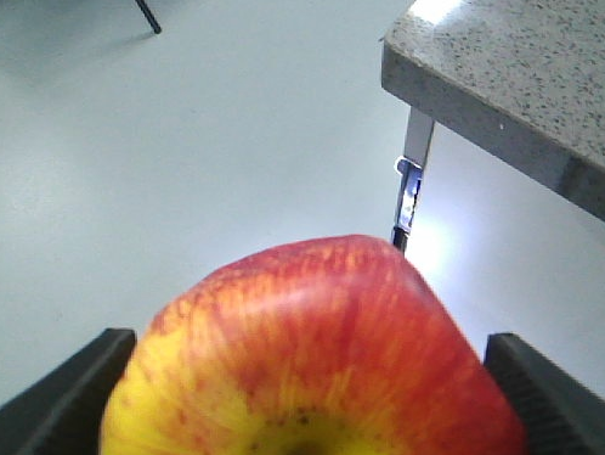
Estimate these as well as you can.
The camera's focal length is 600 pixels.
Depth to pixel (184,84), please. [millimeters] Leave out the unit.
1420
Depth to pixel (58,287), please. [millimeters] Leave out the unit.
1232
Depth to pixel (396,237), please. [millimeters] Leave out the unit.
560
